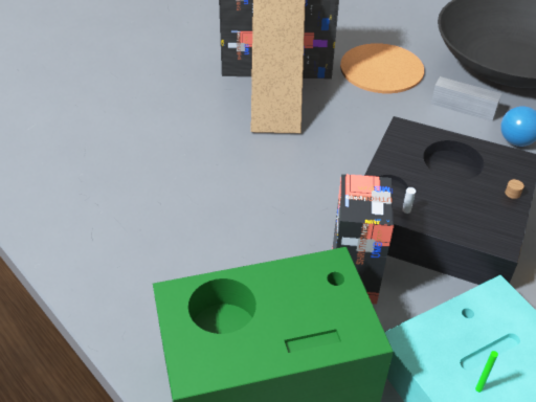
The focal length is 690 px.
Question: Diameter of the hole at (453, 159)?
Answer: About 5.4 cm

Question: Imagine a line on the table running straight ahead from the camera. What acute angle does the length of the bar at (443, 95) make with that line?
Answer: About 65°

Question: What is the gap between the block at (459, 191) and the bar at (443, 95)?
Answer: About 8.5 cm

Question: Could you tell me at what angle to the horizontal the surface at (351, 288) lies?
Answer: About 0°

